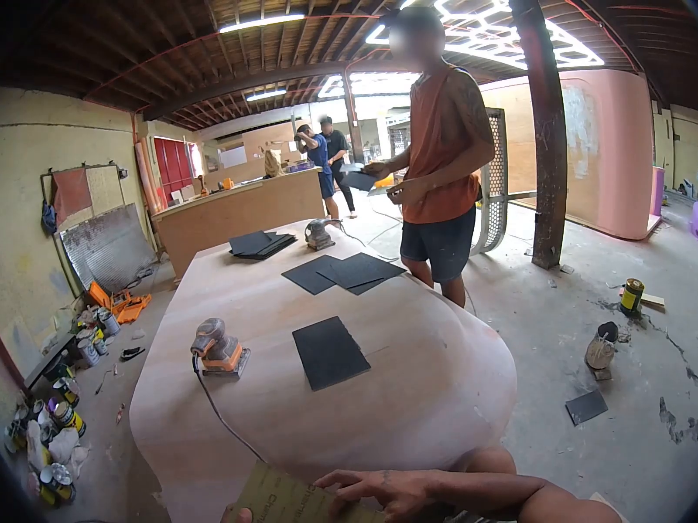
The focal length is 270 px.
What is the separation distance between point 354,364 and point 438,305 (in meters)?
0.330

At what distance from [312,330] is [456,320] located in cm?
40.8

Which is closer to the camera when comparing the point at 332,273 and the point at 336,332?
the point at 336,332

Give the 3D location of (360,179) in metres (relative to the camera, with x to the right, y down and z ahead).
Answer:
(0.045, -0.323, 1.029)

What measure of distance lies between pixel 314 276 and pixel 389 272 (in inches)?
10.92

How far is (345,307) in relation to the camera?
2.513 ft

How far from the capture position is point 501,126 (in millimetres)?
1533

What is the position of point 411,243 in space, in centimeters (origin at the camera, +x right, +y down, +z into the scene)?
(27.5, -7.9, 116.4)

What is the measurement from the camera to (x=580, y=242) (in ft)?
6.373

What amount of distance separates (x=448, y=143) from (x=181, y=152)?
856.7cm

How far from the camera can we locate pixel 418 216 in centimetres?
99.2

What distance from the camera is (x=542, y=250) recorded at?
1677mm

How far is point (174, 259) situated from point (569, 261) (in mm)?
3737

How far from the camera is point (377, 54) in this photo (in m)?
4.370

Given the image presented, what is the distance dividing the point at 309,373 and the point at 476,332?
53.6 cm

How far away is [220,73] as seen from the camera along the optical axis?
4063 millimetres

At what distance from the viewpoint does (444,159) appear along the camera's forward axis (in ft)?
2.702

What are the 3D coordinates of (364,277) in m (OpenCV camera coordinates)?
(0.053, 0.055, 0.932)

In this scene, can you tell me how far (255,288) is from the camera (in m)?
0.970
